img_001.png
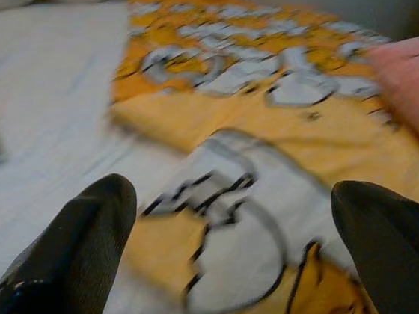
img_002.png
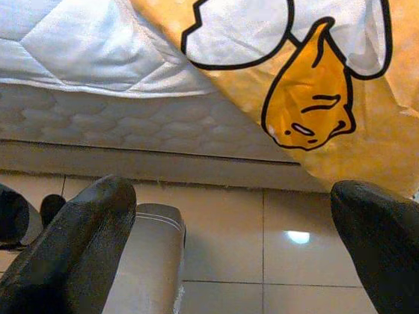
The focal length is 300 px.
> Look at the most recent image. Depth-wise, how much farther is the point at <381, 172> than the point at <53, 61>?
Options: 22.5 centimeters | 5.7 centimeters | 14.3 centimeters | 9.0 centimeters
9.0 centimeters
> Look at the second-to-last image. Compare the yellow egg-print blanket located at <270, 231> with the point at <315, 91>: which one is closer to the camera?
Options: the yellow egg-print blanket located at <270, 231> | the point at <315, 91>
the yellow egg-print blanket located at <270, 231>
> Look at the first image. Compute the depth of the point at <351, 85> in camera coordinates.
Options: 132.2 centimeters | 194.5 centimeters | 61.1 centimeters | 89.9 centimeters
61.1 centimeters
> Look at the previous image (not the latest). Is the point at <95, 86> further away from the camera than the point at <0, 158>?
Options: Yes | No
Yes
